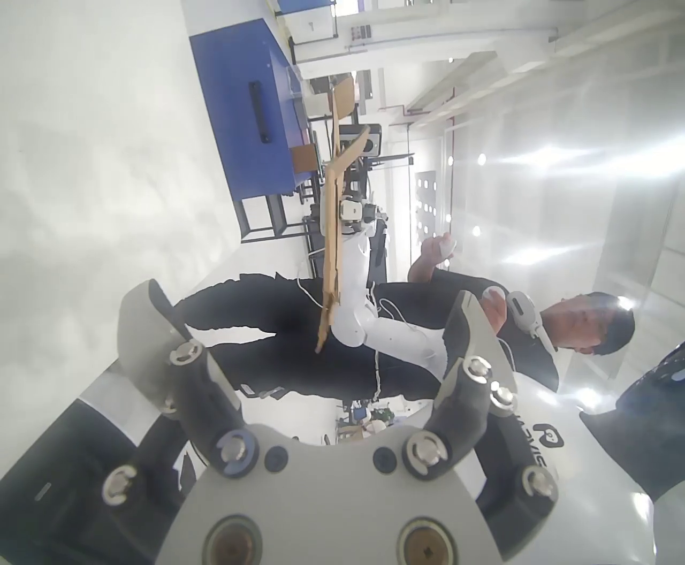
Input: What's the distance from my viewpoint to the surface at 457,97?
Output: 540.8 centimetres from the camera.
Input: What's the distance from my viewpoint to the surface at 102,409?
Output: 56.6 centimetres from the camera.
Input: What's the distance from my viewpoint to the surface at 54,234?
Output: 23.5 centimetres from the camera.
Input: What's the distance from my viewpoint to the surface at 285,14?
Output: 398.9 centimetres from the camera.
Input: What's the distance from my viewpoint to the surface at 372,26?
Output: 450.0 centimetres from the camera.
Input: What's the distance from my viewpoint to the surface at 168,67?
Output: 43.6 centimetres from the camera.
